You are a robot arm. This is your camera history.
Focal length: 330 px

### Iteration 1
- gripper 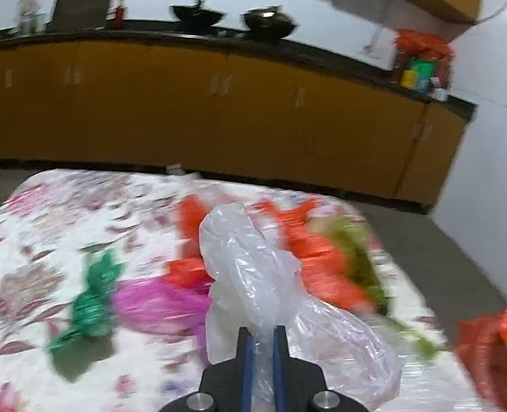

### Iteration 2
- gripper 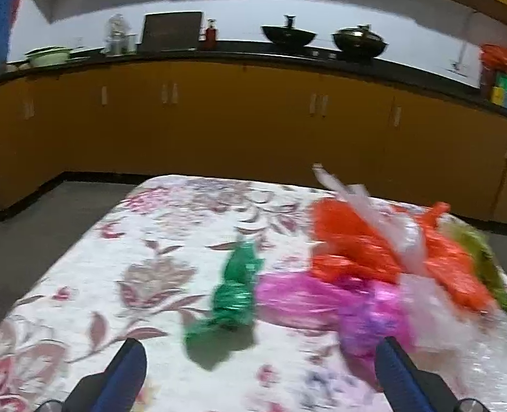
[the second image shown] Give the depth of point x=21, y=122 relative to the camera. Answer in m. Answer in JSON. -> {"result_m": 1.39}
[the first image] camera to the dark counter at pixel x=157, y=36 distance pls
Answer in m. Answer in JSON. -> {"result_m": 1.37}
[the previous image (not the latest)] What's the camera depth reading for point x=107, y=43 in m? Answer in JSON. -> {"result_m": 1.34}
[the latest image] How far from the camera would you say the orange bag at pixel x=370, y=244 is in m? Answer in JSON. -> {"result_m": 0.26}
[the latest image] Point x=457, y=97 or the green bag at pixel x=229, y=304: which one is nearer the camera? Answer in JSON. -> {"result": "green bag at pixel x=229, y=304"}
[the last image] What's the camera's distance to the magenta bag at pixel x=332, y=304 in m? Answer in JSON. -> {"result_m": 0.24}
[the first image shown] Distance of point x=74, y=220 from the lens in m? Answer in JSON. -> {"result_m": 0.36}
